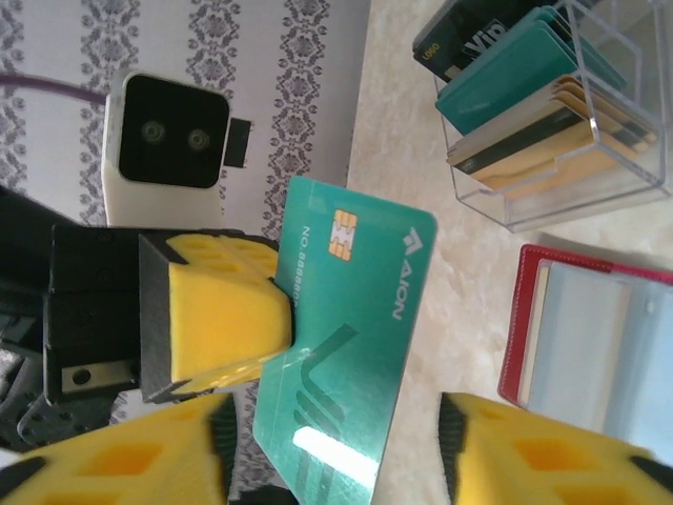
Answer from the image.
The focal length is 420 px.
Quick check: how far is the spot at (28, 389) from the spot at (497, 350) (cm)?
I'd say 29.2cm.
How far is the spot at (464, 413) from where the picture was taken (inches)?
About 3.1in.
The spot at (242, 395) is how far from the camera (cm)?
About 74.8cm from the camera.
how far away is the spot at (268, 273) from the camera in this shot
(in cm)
About 13.0cm from the camera.
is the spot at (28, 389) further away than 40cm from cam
No.
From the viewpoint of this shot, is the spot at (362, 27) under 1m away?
Yes.
